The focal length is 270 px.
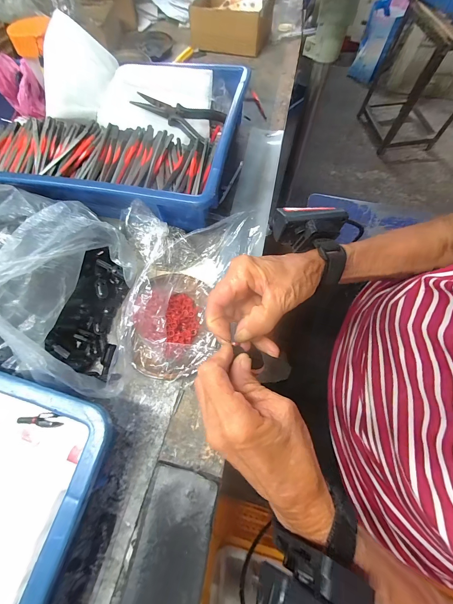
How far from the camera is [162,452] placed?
266 millimetres

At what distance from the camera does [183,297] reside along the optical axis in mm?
301

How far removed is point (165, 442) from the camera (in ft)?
0.88

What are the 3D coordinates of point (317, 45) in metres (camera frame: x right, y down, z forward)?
(0.159, -0.461, 0.445)

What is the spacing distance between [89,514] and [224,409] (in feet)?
0.59

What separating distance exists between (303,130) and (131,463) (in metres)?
1.58

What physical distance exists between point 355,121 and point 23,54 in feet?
4.90

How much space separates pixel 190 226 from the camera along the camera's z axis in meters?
0.33

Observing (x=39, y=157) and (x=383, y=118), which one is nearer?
(x=39, y=157)

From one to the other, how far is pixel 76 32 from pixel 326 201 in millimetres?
917

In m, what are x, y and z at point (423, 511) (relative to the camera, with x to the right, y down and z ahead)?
(0.147, 0.157, 0.240)

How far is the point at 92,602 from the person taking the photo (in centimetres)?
22.9

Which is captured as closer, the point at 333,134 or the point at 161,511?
the point at 161,511

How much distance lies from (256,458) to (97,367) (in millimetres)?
198

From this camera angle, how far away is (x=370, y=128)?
1.33 metres

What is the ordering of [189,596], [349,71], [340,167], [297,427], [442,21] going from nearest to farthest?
[297,427], [189,596], [442,21], [340,167], [349,71]

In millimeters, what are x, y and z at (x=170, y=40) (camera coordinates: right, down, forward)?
(-126, -579, 516)

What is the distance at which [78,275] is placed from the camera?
0.884 ft

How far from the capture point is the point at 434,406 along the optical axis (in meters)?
0.24

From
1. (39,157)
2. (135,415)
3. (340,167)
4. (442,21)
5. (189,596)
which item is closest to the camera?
(189,596)

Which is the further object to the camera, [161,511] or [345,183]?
[345,183]

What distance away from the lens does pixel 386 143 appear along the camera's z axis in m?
1.20

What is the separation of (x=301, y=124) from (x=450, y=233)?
138.7 centimetres
